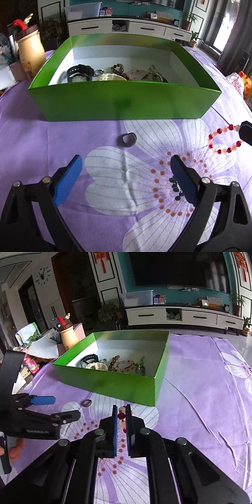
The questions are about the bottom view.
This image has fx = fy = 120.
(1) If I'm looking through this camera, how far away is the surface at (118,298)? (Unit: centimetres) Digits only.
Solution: 175.7
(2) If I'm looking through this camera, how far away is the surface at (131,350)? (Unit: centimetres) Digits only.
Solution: 39.7
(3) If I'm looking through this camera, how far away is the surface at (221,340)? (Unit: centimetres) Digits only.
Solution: 37.0
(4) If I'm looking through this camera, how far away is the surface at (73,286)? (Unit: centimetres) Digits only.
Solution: 278.7
